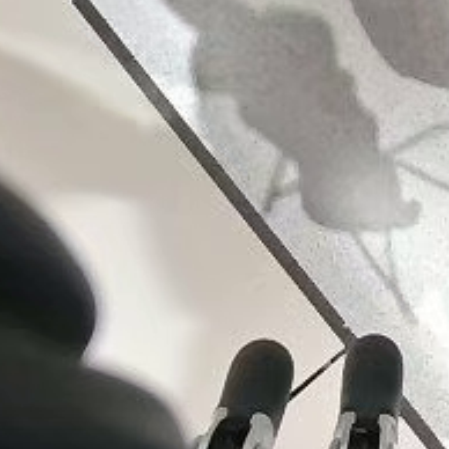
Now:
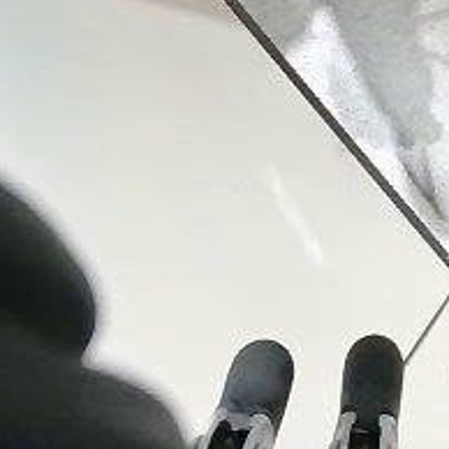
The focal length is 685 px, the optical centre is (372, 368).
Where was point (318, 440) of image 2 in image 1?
out of view
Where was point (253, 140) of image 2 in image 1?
[134, 186]
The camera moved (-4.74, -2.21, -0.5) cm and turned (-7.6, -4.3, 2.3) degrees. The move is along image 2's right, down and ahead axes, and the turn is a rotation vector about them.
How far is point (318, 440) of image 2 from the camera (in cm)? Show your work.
Same point in image 1: out of view, so can't triangulate
Estimated depth ≈ 30.0 cm
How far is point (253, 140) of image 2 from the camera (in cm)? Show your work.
Same point in image 1: (134, 186)
Lens distortion: small
With the camera's turn undone = (134, 186) rotated by (7.6, 4.3, -2.3) degrees = (172, 99)
Parallax in x = 172 - 253 = -81 px
Pixels from centre = 172 - 372 = -200 px
Depth = (focal length · move right - pixels from centre · move ahead) / parallax = (685 · (-4.74) - (-200) · (-0.5)) / (-81) = (-3246.9 - 100) / (-81) = -3346.9 / (-81) = 41.3 cm
